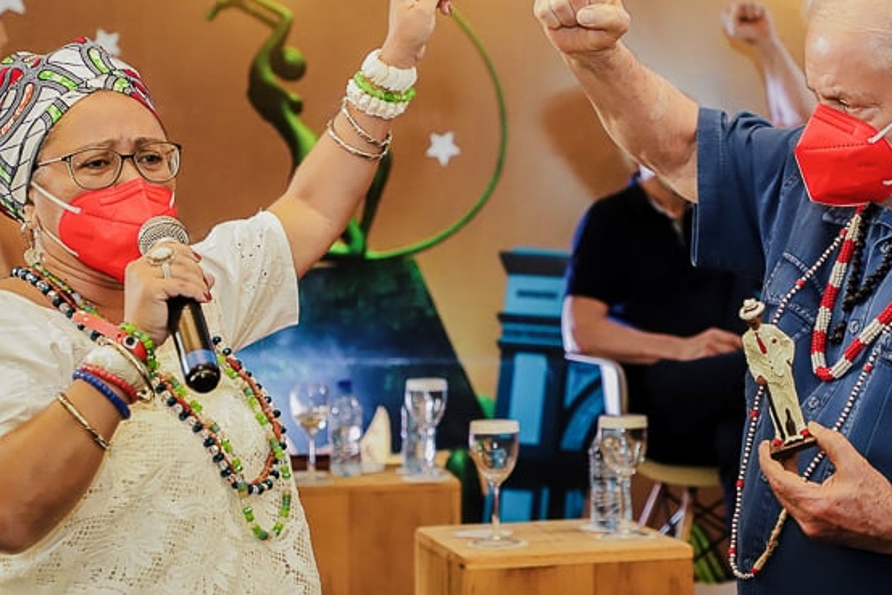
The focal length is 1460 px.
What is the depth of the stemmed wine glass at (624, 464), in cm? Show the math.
Edges: (622, 415), (622, 535)
Physical span ≈ 28.8 cm
Span in pixels = 535 − 415 = 120 px
Distance = focal length × physical span ÷ span in pixels = 1460 × 28.8 ÷ 120 = 350.4 cm
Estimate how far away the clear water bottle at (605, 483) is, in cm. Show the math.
Edges: (601, 435), (603, 531)
Physical span ≈ 22.5 cm
Span in pixels = √((603 − 601)² + (531 − 435)²) = 96 px
Distance = focal length × physical span ÷ span in pixels = 1460 × 22.5 ÷ 96 = 342.2 cm
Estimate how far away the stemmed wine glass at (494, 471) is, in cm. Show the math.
Edges: (493, 419), (493, 543)
Physical span ≈ 28.7 cm
Span in pixels = 543 − 419 = 124 px
Distance = focal length × physical span ÷ span in pixels = 1460 × 28.7 ÷ 124 = 337.9 cm
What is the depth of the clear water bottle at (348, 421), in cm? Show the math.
Edges: (345, 378), (345, 476)
Physical span ≈ 28.7 cm
Span in pixels = 476 − 378 = 98 px
Distance = focal length × physical span ÷ span in pixels = 1460 × 28.7 ÷ 98 = 427.6 cm
